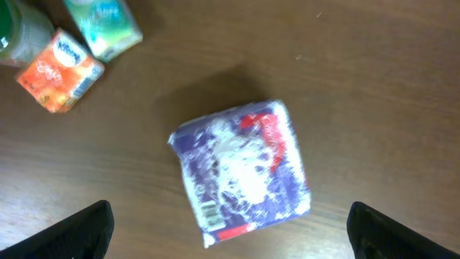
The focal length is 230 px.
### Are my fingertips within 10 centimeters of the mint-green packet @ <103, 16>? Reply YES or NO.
NO

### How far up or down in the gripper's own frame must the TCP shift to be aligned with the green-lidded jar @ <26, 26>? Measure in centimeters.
up: 6.8 centimeters

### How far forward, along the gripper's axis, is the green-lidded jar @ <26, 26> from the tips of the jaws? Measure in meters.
0.171 meters

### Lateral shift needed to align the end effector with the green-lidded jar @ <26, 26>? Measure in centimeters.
left: 19.6 centimeters

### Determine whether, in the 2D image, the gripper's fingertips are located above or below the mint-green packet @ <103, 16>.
below

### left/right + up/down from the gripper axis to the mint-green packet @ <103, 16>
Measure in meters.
left: 0.132 meters / up: 0.077 meters

